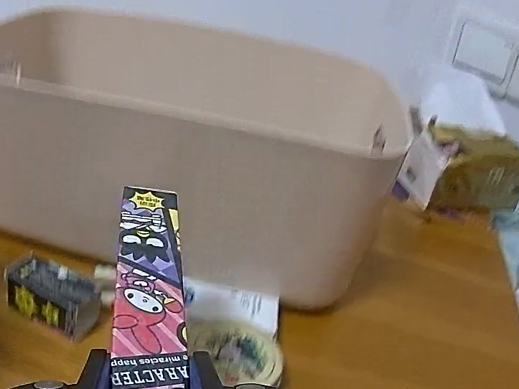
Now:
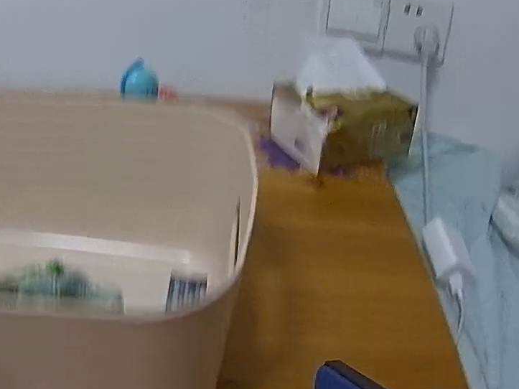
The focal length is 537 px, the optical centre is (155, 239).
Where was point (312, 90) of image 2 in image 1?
[435, 120]
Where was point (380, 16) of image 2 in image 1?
[509, 59]
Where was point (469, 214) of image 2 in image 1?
out of view
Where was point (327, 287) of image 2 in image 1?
[427, 332]
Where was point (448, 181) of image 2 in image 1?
out of view
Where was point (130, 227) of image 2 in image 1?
hidden
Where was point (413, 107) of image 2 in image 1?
out of view
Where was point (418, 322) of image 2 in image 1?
out of view
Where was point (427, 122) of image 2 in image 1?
out of view
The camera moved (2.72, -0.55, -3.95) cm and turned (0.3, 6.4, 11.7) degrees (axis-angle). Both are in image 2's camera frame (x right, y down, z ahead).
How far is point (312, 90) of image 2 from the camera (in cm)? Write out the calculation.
Same point in image 1: (435, 120)
Lens distortion: too large to triangulate
Depth by eye ≈ 52.0 cm
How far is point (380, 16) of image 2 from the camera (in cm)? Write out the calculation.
Same point in image 1: (509, 59)
Lens distortion: too large to triangulate
Depth by eye ≈ 59.0 cm
